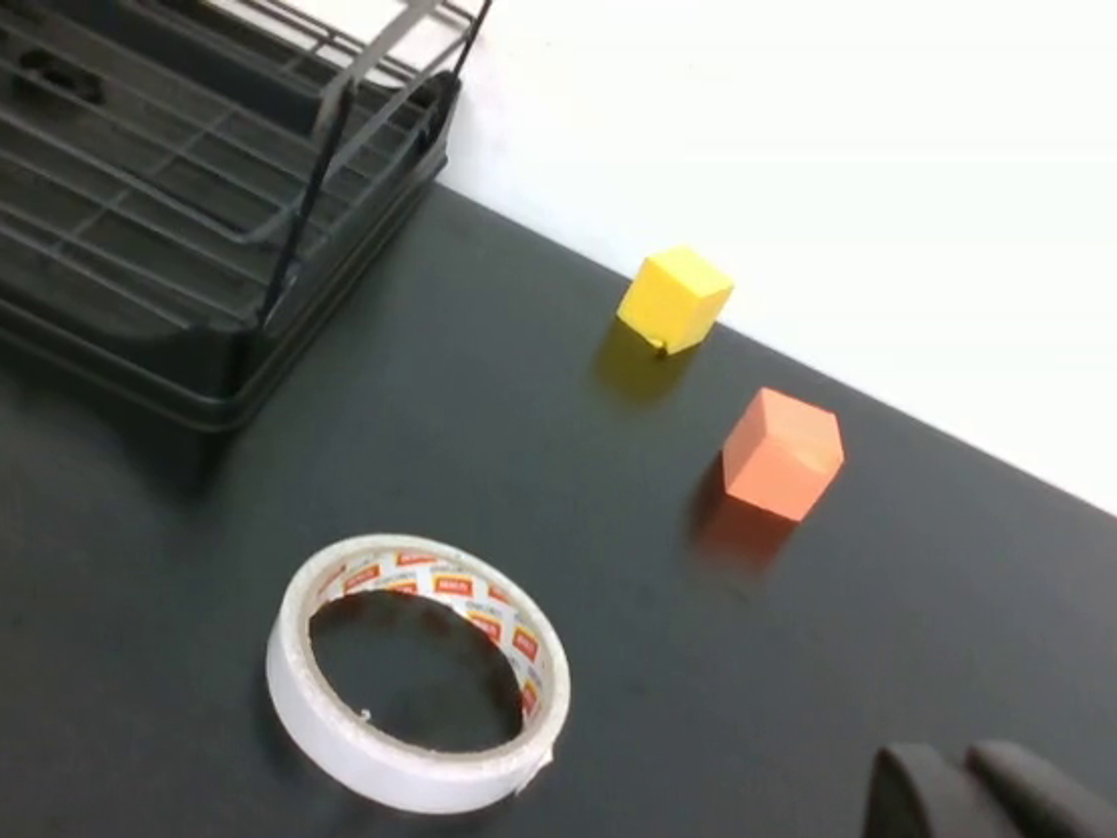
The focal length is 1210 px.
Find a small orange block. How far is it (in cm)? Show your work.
Position in the image: (782, 457)
Endpoints: (763, 506), (804, 402)
Size in pixels = sqrt((804 - 763)^2 + (506 - 402)^2) = 112 px
Physical size ≈ 5.0 cm
Distance = focal length * physical size / size in pixels = 1210 * 5.0 / 112 = 54.0 cm
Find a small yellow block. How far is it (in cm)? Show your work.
Position in the image: (674, 300)
Endpoints: (650, 340), (701, 258)
Size in pixels = sqrt((701 - 650)^2 + (340 - 258)^2) = 97 px
Physical size ≈ 4.7 cm
Distance = focal length * physical size / size in pixels = 1210 * 4.7 / 97 = 58.6 cm
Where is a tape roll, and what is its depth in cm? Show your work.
Position in the image: (402, 774)
Endpoints: (275, 625), (562, 726)
Size in pixels = sqrt((562 - 275)^2 + (726 - 625)^2) = 304 px
Physical size ≈ 9.2 cm
Distance = focal length * physical size / size in pixels = 1210 * 9.2 / 304 = 36.6 cm
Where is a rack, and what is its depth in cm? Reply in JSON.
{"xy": [147, 189], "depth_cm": 49.4}
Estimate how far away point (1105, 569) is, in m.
0.62
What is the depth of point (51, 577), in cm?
35.9
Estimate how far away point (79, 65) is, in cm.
54.5
